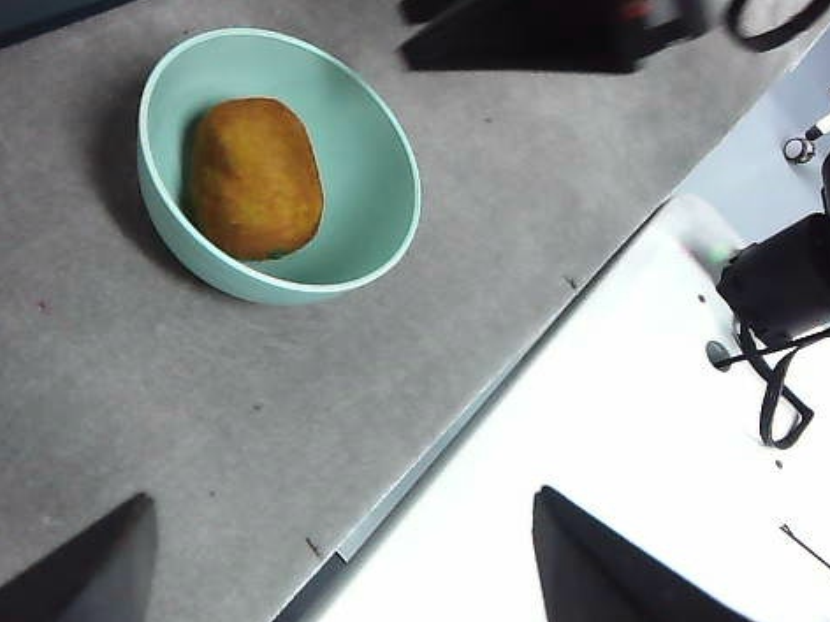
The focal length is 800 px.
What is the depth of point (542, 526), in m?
0.115
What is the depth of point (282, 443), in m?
0.327
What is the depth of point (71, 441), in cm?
29.0
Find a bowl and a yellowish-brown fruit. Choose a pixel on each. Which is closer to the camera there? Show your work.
Bowl: pixel (363, 153), depth ≈ 36.4 cm
Yellowish-brown fruit: pixel (254, 197), depth ≈ 31.4 cm
Depths: 31.4 < 36.4
Closer to the camera: yellowish-brown fruit
